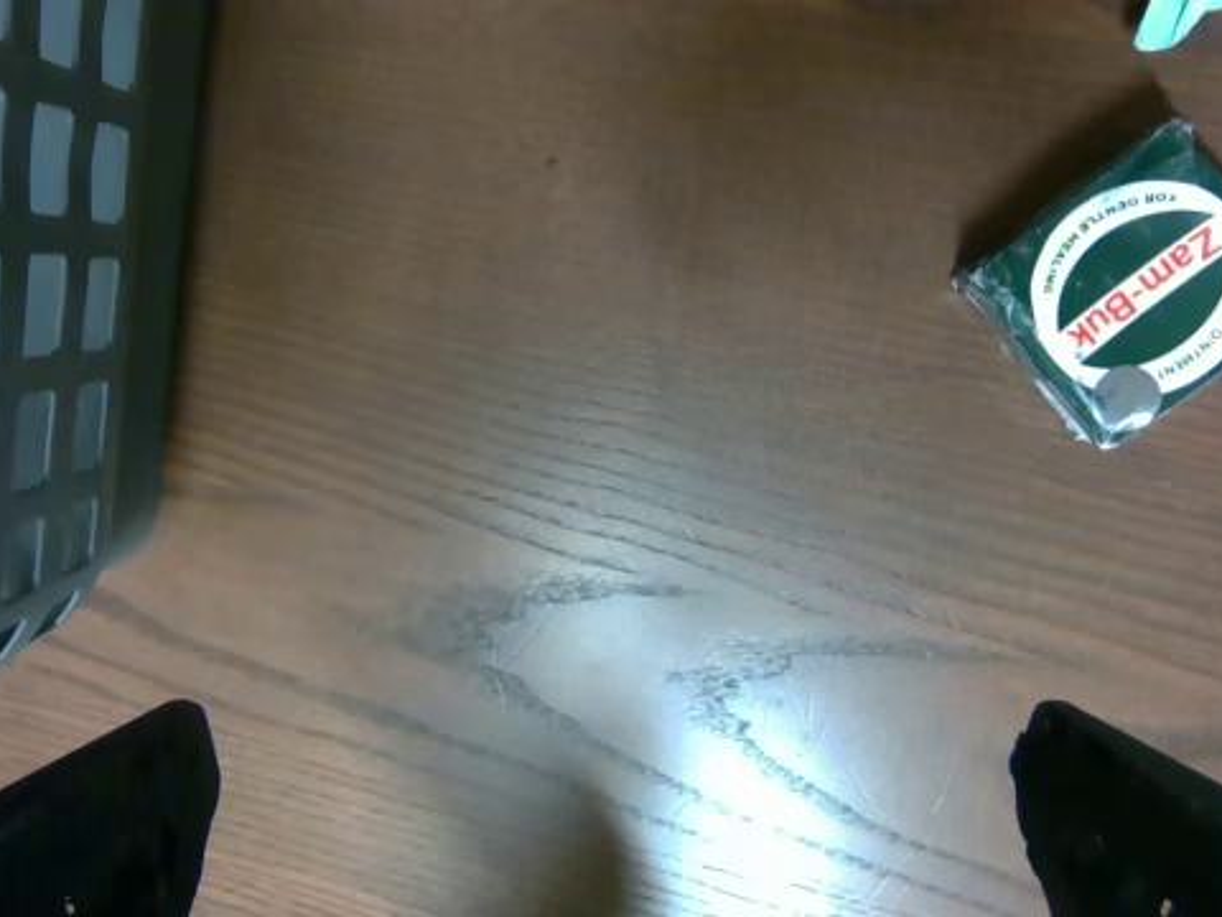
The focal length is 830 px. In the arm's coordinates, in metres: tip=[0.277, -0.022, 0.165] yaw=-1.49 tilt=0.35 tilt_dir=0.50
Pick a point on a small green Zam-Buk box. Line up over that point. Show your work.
Small green Zam-Buk box: at (1146, 284)
Where the gripper would land: (682, 489)
Gap right in the picture ≈ 0.122 m
Gap up in the picture ≈ 0.064 m
Picture right, in the arm's axes = (cos(yaw), sin(yaw)) = (cos(-1.49), sin(-1.49)) = (0.081, -0.997)
Picture up, in the arm's axes = (-sin(yaw), cos(yaw)) = (0.997, 0.081)
Move = gap right × picture right + gap up × picture up = 0.122 × (0.081, -0.997) + 0.064 × (0.997, 0.081) = (0.074, -0.116) m
New position = tip + move = (0.277, -0.022) + (0.074, -0.116) = (0.351, -0.138) m
Distance to move = √(0.074² + (-0.116)²) = 0.138 m
Lined up before moving (within 0.02 m)? 0.138 ≥ 0.02, so no
